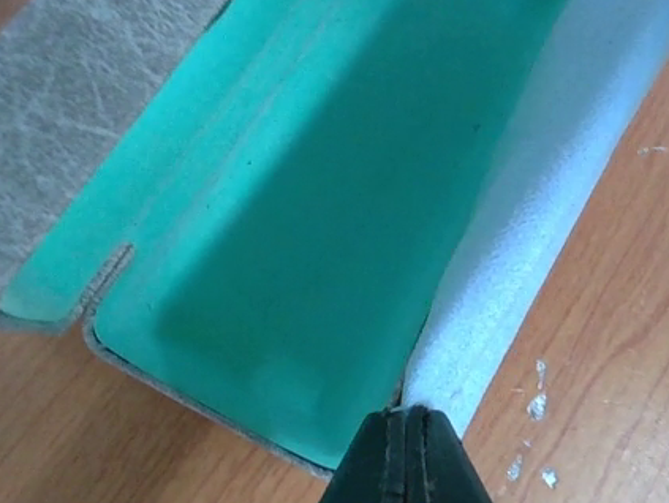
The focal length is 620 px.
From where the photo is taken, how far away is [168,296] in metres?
0.14

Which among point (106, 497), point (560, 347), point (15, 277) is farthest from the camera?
point (560, 347)

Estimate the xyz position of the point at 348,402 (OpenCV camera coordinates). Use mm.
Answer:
(4, 34, 143)

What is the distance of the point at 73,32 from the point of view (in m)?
0.07

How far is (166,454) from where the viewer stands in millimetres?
140

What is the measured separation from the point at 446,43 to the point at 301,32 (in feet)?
0.14

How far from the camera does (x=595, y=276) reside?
16.3 cm

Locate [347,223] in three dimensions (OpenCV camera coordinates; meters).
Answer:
(0.003, -0.007, 0.154)

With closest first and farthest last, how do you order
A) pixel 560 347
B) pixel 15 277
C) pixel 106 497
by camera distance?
pixel 15 277, pixel 106 497, pixel 560 347

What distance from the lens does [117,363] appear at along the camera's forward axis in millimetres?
128

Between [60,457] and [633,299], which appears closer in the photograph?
[60,457]

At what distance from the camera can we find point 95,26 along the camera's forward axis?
0.246 ft

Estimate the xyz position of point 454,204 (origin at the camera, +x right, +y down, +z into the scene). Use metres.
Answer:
(0.031, -0.012, 0.159)

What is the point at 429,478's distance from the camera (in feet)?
0.23

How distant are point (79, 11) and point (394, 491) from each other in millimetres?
67

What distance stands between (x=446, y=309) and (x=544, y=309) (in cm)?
5.7

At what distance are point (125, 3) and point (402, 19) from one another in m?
0.11

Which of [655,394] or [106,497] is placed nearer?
[106,497]

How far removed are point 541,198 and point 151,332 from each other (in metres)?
0.09

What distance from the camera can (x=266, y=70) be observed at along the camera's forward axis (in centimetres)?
15.3

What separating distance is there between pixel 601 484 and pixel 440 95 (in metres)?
0.11

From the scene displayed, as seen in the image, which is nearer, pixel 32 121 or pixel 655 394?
pixel 32 121

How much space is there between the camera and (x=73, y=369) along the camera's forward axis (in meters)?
0.14
